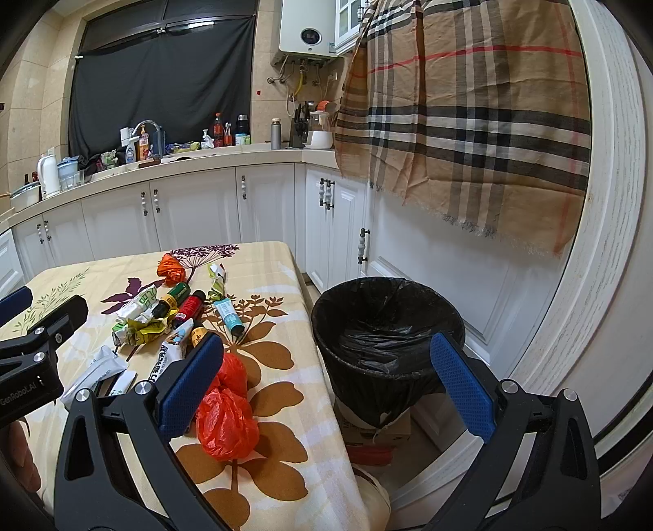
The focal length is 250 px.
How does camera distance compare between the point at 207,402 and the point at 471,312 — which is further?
the point at 471,312

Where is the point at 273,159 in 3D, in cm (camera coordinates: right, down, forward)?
(-25.8, -48.9, 110.2)

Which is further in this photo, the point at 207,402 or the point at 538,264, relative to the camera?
the point at 538,264

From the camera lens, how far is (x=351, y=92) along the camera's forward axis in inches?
22.07

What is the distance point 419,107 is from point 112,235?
4.478 ft

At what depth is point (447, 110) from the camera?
33.5 cm

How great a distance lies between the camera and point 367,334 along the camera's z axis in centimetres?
50.9

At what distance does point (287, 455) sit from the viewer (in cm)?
14.6

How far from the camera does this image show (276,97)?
141.6 cm

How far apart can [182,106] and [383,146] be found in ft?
5.020

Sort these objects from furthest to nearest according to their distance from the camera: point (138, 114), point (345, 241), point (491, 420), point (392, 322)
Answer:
point (138, 114) → point (345, 241) → point (392, 322) → point (491, 420)

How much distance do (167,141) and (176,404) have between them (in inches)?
71.72

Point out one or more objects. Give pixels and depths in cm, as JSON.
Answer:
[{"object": "bottles", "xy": [218, 130], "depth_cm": 141.6}, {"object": "cardboard box", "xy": [395, 436], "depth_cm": 44.5}]

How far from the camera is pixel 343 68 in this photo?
1.240m

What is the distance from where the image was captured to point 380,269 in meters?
0.734

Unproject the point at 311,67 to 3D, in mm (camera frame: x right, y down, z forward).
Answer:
(-115, -1347, 1348)

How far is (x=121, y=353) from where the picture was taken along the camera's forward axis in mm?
210

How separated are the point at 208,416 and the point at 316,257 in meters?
1.123
